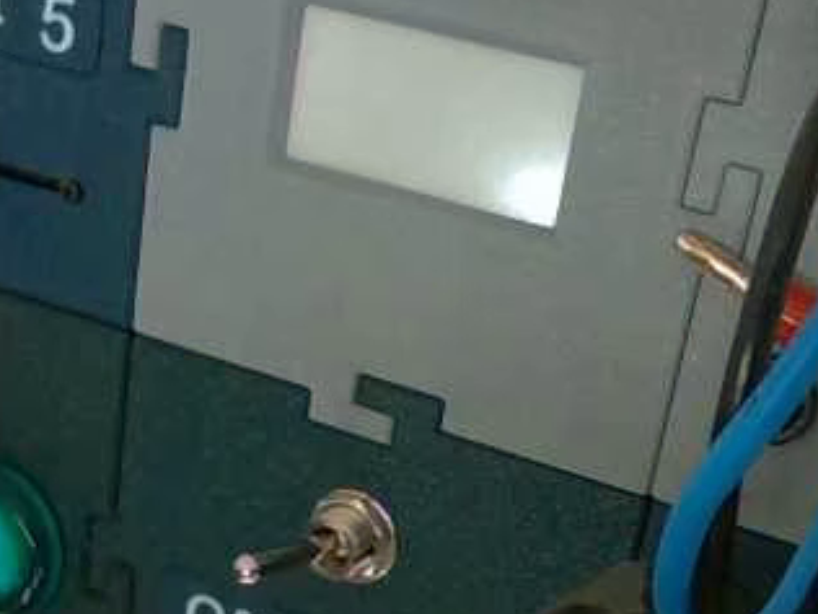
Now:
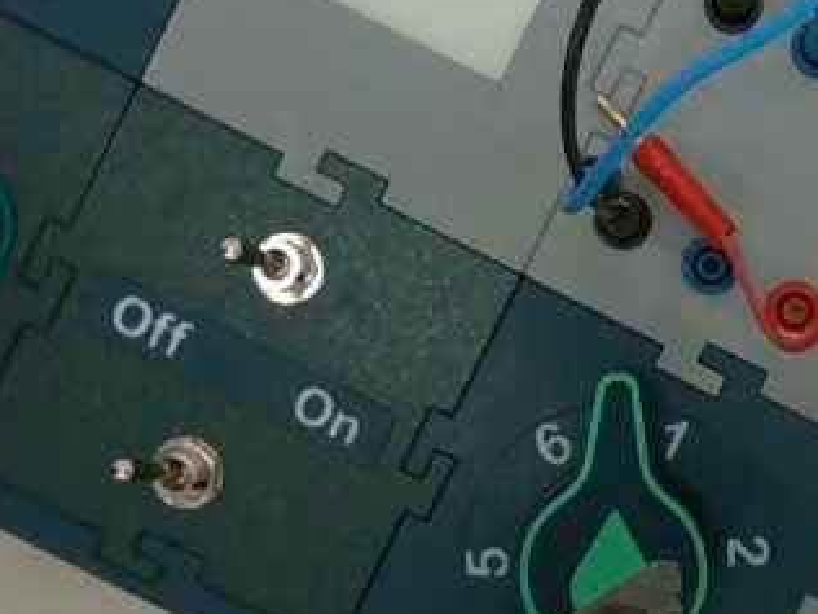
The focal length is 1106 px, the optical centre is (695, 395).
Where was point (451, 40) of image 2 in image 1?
[474, 181]
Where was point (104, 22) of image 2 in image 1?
[74, 265]
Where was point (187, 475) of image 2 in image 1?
out of view
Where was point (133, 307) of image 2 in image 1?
[203, 606]
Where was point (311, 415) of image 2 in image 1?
out of view
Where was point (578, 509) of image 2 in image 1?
out of view
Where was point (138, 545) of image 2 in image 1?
out of view
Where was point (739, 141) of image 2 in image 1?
out of view
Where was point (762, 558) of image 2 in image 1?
out of view
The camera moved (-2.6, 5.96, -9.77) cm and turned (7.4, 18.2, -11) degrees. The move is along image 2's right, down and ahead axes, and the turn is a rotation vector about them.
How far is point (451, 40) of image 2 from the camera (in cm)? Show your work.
Match in image 1: (474, 181)
Lens distortion: small
Without the rotation = (474, 181) rotated by (-7.4, -18.2, 11) degrees = (119, 233)
Shift in x = 119 - 451 = -332 px
Pixels from centre = 119 - 695 = -576 px
Depth = (focal length * move right - pixels from centre * move ahead) / shift = (1106 * (-2.6) - (-576) * (-9.77)) / (-332) = (-2875.6 - 5627.52) / (-332) = -8503.12 / (-332) = 25.6 cm
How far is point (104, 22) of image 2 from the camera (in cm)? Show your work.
Match in image 1: (74, 265)
Lens distortion: small
Without the rotation = (74, 265) rotated by (-7.4, -18.2, 11) degrees = (-456, 207)
Shift in x = -456 - 104 = -560 px
Pixels from centre = -456 - 695 = -1151 px
Depth = (focal length * move right - pixels from centre * move ahead) / shift = (1106 * (-2.6) - (-1151) * (-9.77)) / (-560) = (-2875.6 - 11245.27) / (-560) = -14120.87 / (-560) = 25.2 cm
